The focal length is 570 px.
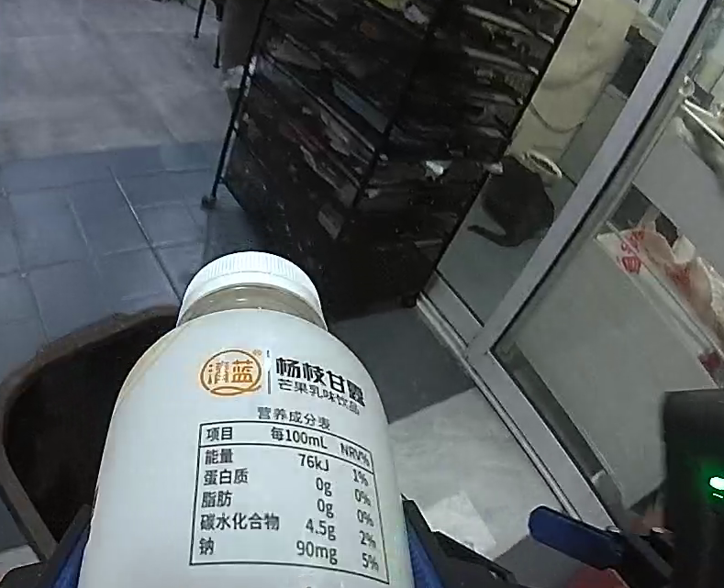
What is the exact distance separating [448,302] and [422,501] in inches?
20.62

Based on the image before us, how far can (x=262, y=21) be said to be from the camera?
1.130m

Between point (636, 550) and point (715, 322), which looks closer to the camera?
point (636, 550)

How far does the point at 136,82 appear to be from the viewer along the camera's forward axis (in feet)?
7.121

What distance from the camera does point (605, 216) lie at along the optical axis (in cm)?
104.3

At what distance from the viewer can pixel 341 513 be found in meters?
0.088

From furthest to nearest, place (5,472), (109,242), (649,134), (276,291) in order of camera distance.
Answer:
(109,242)
(649,134)
(5,472)
(276,291)

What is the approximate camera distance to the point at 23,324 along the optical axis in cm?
94.3

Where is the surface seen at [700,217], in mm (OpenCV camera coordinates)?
(635, -159, 906)

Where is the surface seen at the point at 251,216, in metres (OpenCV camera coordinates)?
(-0.262, -0.192, 1.344)

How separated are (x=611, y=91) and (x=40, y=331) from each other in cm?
255.4

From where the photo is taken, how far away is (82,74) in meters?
2.095

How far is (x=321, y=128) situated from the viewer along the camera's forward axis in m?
1.068

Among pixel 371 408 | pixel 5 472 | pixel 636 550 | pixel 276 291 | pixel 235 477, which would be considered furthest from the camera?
pixel 5 472

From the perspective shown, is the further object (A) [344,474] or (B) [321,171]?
(B) [321,171]

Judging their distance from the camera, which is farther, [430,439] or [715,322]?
[430,439]

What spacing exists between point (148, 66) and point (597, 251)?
83.28 inches

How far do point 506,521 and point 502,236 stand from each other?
1027 millimetres

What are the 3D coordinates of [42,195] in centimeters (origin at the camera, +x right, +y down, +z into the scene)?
(-77.7, -26.9, 123.0)

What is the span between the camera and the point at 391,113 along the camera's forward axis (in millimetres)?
907

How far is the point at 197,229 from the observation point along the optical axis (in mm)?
1327

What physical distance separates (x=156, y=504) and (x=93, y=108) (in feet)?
7.169

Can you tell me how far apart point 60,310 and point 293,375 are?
3.488ft
